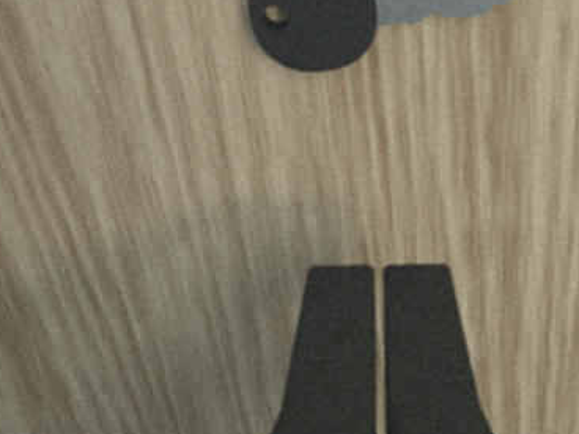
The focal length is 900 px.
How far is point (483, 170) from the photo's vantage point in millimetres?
151

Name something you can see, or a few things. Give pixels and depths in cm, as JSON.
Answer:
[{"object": "key", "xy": [356, 2], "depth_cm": 13.2}]

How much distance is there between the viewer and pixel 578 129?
0.144 m

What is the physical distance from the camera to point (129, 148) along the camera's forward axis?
0.156 metres

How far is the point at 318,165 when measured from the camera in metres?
0.154

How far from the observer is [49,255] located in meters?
0.172
